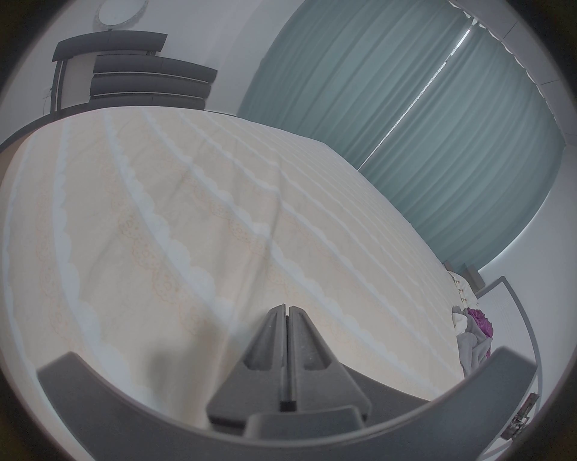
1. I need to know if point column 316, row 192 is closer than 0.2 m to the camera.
No
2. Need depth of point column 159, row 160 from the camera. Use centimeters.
Roughly 14.3 cm from the viewpoint.
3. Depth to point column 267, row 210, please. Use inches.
It's about 7.3 in away.
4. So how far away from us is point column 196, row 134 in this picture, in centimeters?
About 22.6 cm.
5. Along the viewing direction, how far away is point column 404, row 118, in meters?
About 0.922 m from the camera.
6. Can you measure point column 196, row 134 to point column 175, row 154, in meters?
They're about 0.095 m apart.
